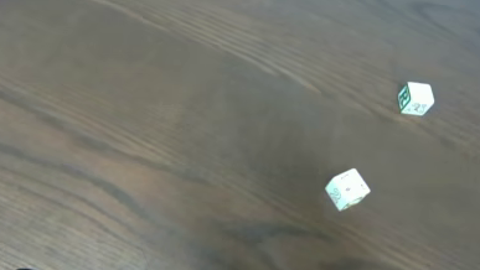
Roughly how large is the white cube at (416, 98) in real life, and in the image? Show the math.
Actual span ≈ 3.9 cm
Endpoints: (416, 83), (416, 114)
Span in pixels = 114 − 83 = 31 px
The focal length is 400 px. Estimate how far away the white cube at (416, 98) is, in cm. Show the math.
Distance from the camera = focal length × actual span ÷ span in pixels = 400 × 3.9 ÷ 31 = 50.3 cm
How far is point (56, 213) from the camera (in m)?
0.403
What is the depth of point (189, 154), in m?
0.456
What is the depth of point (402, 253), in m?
0.424
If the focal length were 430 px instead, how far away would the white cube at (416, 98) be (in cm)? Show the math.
Distance from the camera = focal length × actual span ÷ span in pixels = 430 × 3.9 ÷ 31 = 54.1 cm
